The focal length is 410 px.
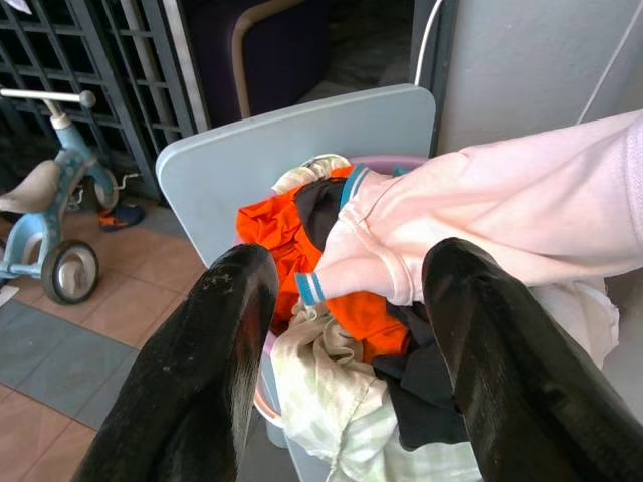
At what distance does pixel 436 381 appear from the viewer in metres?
0.269

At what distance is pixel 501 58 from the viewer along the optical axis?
2.862 ft

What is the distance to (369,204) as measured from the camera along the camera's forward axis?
355mm

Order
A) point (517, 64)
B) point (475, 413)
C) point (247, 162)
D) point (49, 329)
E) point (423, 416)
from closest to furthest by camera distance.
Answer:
point (475, 413) < point (423, 416) < point (247, 162) < point (517, 64) < point (49, 329)

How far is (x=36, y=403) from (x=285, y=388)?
90.9cm

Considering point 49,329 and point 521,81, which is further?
point 49,329

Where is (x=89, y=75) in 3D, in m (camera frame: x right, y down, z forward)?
(-0.699, -0.493, 1.208)

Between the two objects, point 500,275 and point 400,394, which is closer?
point 500,275

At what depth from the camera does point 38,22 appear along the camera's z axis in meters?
1.161

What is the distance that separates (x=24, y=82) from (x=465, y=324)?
1.687m

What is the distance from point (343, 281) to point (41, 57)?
1425 millimetres

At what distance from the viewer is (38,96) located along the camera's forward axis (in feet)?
3.724

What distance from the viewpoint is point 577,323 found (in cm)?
31.4

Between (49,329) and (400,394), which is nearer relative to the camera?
(400,394)

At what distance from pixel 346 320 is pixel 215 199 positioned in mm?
241

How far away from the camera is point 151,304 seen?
43.38 inches

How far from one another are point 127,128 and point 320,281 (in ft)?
3.950

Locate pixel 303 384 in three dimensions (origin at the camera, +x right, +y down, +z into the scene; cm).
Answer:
(-1.6, 10.5, 30.2)

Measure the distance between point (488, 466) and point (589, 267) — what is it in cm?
23.1

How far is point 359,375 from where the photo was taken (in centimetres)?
29.5

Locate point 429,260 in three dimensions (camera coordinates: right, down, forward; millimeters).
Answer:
(25, 5, 100)

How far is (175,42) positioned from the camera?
3.962 ft

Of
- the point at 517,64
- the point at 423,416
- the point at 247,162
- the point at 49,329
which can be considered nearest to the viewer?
the point at 423,416
